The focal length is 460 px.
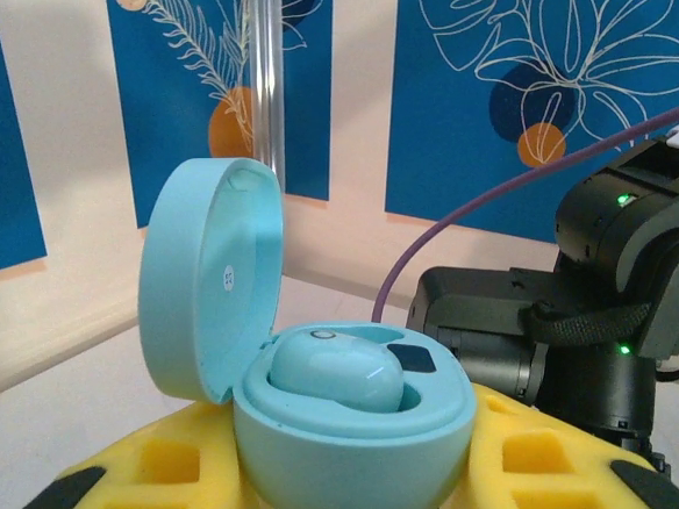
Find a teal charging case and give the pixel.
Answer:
(352, 456)

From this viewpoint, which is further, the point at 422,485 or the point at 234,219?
the point at 234,219

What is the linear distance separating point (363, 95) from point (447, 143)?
159mm

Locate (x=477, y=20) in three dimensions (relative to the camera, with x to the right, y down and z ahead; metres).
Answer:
(0.187, -0.318, 0.605)

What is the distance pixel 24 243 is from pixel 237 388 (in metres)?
0.574

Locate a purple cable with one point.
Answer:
(523, 178)

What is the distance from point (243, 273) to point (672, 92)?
621mm

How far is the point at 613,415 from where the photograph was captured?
0.212 m

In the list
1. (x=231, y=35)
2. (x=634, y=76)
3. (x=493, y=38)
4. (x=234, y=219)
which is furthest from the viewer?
(x=231, y=35)

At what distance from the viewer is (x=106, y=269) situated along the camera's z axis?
0.624 meters

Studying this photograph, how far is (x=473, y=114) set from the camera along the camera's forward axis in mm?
644

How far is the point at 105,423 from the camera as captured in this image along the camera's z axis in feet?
1.556

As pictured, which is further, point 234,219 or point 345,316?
point 345,316

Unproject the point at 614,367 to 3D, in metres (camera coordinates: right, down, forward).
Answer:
(0.130, 0.054, 0.213)

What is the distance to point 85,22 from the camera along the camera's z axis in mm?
533

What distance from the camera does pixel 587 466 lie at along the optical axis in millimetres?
60

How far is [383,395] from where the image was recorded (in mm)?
69

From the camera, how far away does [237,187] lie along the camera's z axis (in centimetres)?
8.5

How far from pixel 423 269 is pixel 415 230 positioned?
0.218 ft
